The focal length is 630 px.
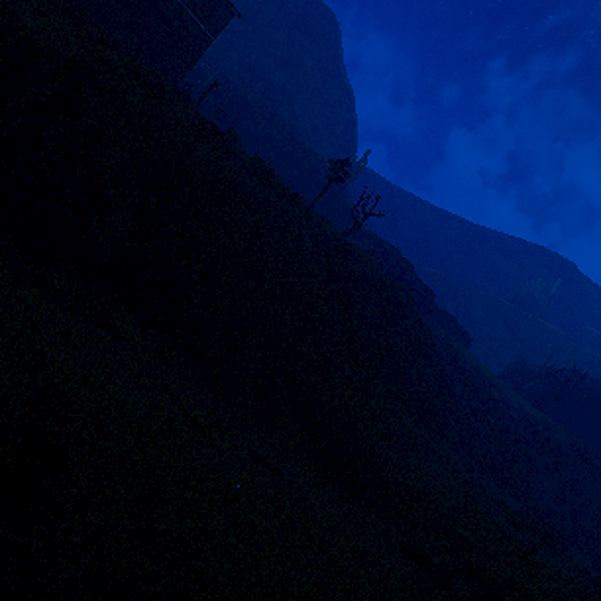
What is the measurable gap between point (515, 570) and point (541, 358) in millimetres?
61147

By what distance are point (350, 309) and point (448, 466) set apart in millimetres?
5918

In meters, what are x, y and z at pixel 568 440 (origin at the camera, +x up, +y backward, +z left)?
(-7.12, -40.50, -14.35)

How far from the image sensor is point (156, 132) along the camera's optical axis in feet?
56.5

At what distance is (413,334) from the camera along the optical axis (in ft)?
94.5

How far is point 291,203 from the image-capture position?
25.5 m

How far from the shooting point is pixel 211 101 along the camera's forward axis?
50520 mm

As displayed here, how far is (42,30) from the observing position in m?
14.9

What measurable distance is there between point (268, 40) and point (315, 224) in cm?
4683

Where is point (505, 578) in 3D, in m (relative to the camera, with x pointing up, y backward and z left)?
(-5.16, -14.55, -3.78)

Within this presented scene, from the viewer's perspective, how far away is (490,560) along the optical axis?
15.0 metres

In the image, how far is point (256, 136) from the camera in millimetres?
50318

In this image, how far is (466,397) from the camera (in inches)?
1509

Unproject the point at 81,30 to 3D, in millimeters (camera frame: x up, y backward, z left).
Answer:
(8231, -17304, 6676)

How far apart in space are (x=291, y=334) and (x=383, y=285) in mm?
9177

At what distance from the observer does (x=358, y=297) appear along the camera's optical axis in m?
25.2

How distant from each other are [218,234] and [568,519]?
2507 cm

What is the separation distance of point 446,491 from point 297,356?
17.3 feet
